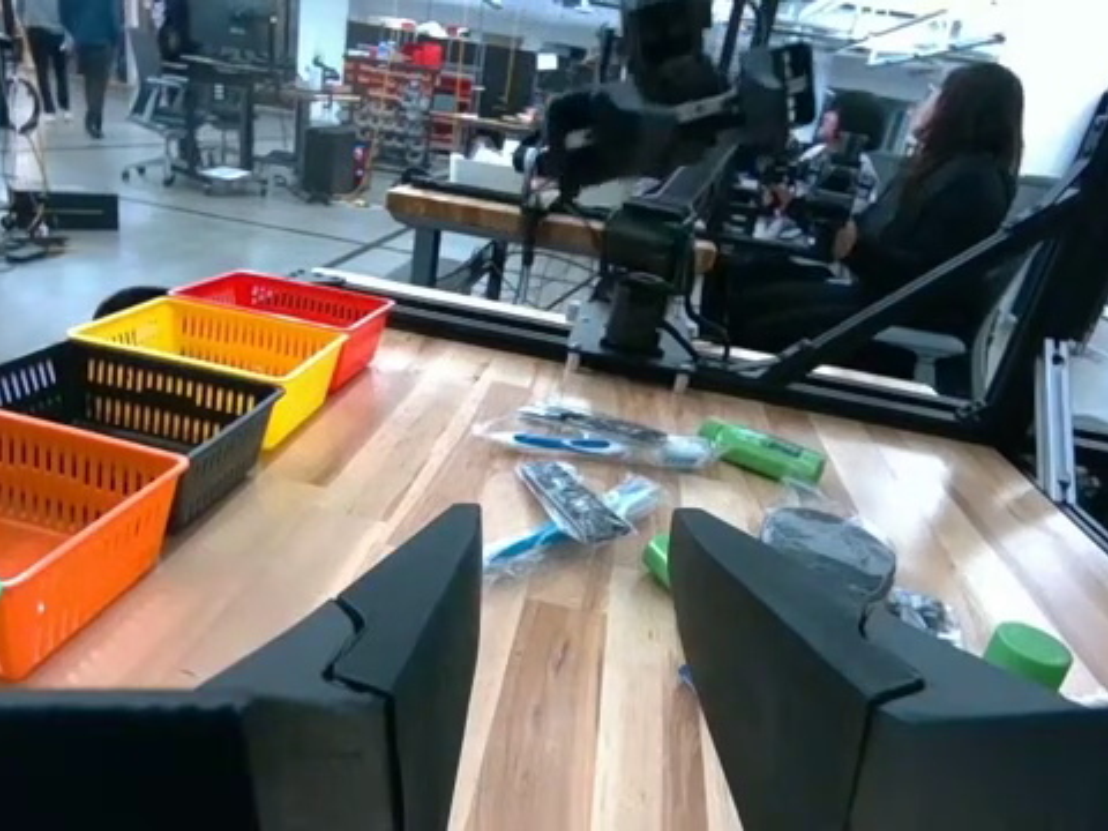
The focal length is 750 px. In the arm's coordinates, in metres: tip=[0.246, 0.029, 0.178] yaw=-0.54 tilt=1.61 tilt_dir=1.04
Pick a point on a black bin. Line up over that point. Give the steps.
Black bin: pixel (192, 412)
Where the gripper would land: below the image
Offset right in the image ≈ -0.198 m
Offset up in the image ≈ 0.350 m
Image right, in the arm's axes = (cos(yaw), sin(yaw)) = (cos(-0.54), sin(-0.54)) = (0.858, -0.514)
Image up, in the arm's axes = (-sin(yaw), cos(yaw)) = (0.514, 0.858)
Move = offset right × image right + offset up × image up = -0.198 × (0.858, -0.514) + 0.350 × (0.514, 0.858) = (0.010, 0.402) m
Target = tip + move = (0.246, 0.029) + (0.010, 0.402) = (0.256, 0.431) m
Length of the move = √(0.010² + 0.402²) = 0.402 m
Lined up already (within 0.02 m)? 0.402 ≥ 0.02, so no
